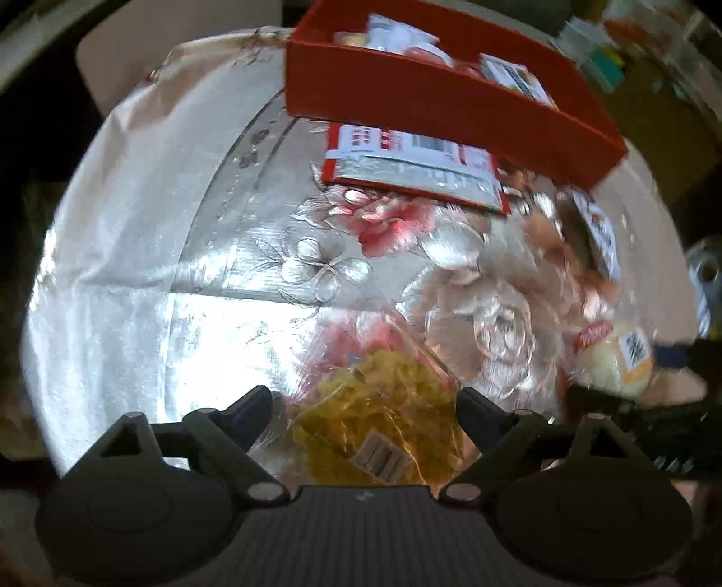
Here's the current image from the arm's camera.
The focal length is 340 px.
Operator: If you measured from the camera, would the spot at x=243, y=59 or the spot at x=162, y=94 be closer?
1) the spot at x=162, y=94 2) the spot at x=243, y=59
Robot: 1) the spot at x=162, y=94
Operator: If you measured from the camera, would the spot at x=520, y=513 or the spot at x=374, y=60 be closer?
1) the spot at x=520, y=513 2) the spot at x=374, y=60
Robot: 1) the spot at x=520, y=513
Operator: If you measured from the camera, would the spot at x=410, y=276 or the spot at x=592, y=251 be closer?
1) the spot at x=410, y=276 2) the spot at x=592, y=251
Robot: 1) the spot at x=410, y=276
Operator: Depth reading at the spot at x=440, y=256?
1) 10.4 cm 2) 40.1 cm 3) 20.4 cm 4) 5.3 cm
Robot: 3) 20.4 cm
